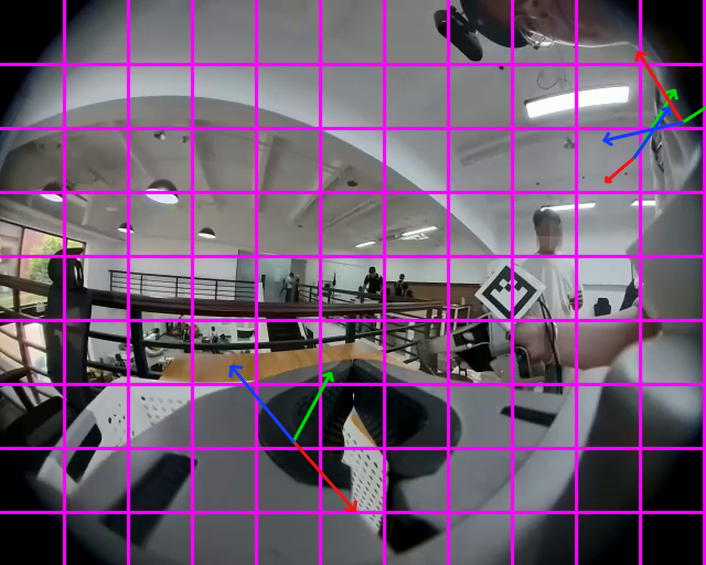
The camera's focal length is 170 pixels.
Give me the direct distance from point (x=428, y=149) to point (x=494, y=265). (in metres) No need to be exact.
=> 3.9 m
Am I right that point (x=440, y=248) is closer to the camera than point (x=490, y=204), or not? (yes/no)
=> No
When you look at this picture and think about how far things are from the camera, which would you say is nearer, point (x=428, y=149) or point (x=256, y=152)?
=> Point (x=428, y=149)
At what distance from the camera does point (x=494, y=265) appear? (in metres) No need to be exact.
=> 3.8 m
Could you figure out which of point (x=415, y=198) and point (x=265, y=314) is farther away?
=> Point (x=415, y=198)
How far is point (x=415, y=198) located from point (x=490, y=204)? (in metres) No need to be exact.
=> 3.4 m
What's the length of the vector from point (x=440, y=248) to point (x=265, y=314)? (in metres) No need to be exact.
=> 5.5 m
